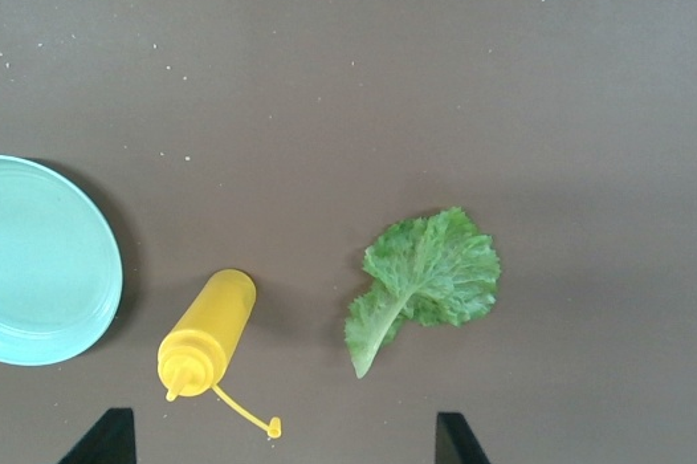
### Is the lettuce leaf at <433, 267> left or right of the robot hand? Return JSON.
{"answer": "right"}

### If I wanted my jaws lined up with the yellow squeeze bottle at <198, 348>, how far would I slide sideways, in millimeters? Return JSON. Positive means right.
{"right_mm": -70}

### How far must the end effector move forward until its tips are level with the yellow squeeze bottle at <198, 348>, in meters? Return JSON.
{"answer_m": 0.169}

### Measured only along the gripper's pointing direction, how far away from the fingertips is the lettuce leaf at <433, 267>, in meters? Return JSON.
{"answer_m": 0.292}

